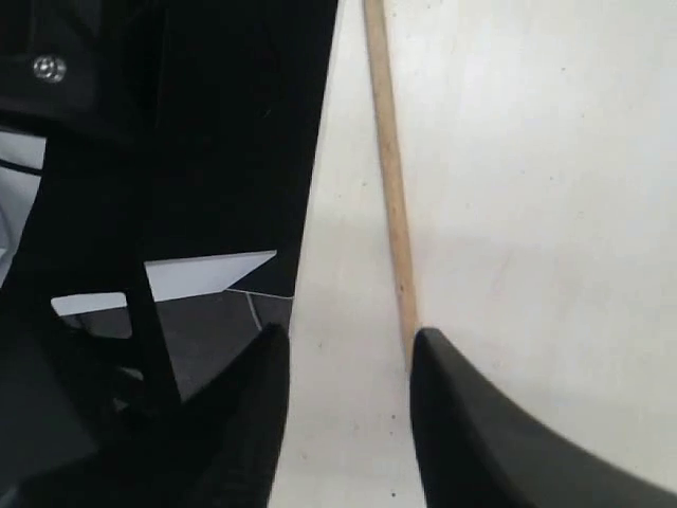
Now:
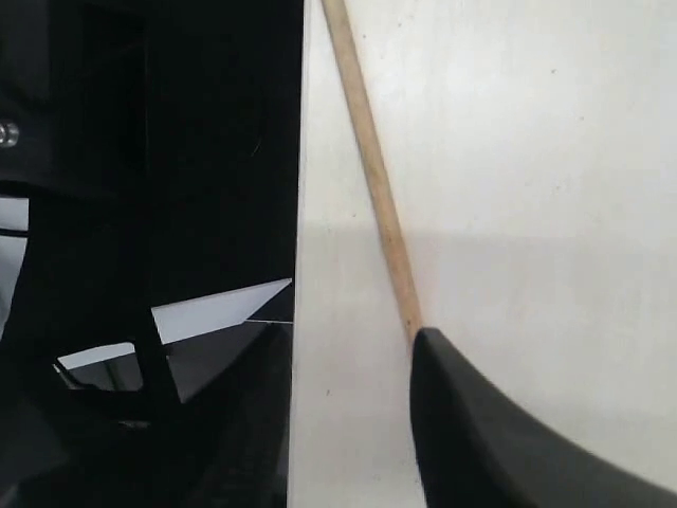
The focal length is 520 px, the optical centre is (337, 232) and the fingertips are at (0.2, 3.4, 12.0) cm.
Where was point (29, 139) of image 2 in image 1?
[72, 76]
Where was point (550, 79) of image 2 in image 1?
[558, 77]
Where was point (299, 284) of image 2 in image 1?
[303, 265]
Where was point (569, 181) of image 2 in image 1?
[565, 179]
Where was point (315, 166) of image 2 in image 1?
[334, 135]
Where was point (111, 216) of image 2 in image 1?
[119, 166]
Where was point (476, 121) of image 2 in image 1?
[486, 109]
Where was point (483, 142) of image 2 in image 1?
[491, 130]
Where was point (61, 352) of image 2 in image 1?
[59, 293]
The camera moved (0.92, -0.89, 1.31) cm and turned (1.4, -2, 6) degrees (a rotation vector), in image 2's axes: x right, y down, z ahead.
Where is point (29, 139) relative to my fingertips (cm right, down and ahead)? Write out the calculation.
Same point in image 1: (72, 76)
Lens distortion: small
Without the rotation = (72, 76) rotated by (-1.4, 2, -6) degrees = (82, 119)
Disparity in x = 82 − 29 = 53 px
Pixels from centre = 82 − 337 = -255 px
Depth = (focal length × move right − pixels from centre × move ahead) ÷ disparity = (520 × 0.92 − (-255) × 1.31) ÷ 53 = (478.4 − (-334.05)) ÷ 53 = 812.45 ÷ 53 = 15.3 cm
Right of the camera = (x − centre x) × depth ÷ focal length = (29 − 337) × 15.3 ÷ 520 = -9.1 cm
Down from the camera = (y − centre y) × depth ÷ focal length = (139 − 232) × 15.3 ÷ 520 = -2.7 cm
From the fingertips = (right, down, depth) − fingertips = (-9.1, -2.7, 15.3) − (0.2, 3.4, 12.0) = (-9.3, -6.1, 3.3) cm
Between the fingers? no
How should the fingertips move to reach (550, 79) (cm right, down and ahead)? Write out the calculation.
Same point in image 1: (558, 77)
Lens distortion: small
Without the rotation = (558, 77) rotated by (-1.4, 2, -6) degrees = (561, 65)
Disparity in y = 65 − 79 = -14 px
Pixels from centre = 65 − 232 = -167 px
Depth = (focal length × move down − pixels from centre × move ahead) ÷ disparity = (520 × (-0.89) − (-167) × 1.31) ÷ (-14) = (-462.8 − (-218.77)) ÷ (-14) = -244.03 ÷ (-14) = 17.4 cm
Right of the camera = (x − centre x) × depth ÷ focal length = (550 − 337) × 17.4 ÷ 520 = 7.1 cm
Down from the camera = (y − centre y) × depth ÷ focal length = (79 − 232) × 17.4 ÷ 520 = -5.1 cm
From the fingertips = (right, down, depth) − fingertips = (7.1, -5.1, 17.4) − (0.2, 3.4, 12.0) = (6.9, -8.5, 5.4) cm
Between the fingers? no
